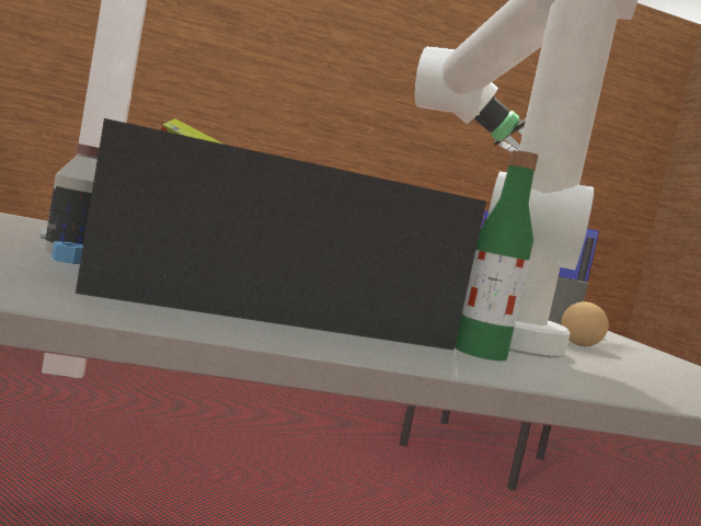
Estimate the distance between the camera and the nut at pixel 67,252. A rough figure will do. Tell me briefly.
It's 75 cm away.
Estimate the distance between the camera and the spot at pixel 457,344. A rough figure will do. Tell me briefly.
It's 70 cm away.
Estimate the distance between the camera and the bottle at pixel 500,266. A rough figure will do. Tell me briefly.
It's 66 cm away.
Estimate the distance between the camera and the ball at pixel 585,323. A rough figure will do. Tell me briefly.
It's 89 cm away.
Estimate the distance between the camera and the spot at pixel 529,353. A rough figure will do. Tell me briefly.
It's 75 cm away.
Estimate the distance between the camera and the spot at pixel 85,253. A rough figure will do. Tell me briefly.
It's 59 cm away.
